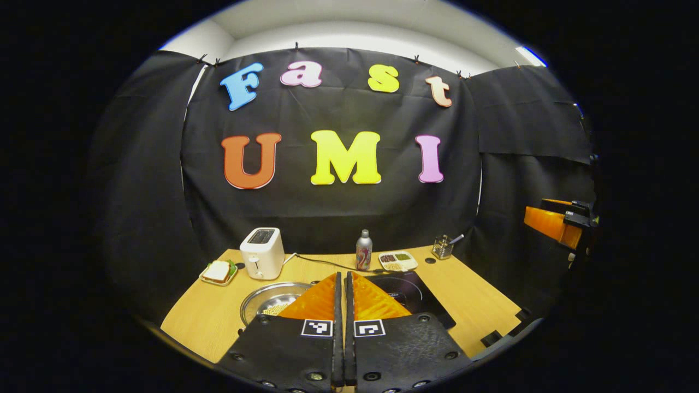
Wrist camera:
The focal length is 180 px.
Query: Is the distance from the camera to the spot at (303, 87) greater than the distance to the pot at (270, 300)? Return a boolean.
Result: true
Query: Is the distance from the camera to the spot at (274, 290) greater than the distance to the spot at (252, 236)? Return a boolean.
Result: false
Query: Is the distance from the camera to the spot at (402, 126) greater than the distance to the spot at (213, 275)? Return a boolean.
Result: true
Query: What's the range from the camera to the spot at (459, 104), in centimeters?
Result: Estimated at 72.3 cm.
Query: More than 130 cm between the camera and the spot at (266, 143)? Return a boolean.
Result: false
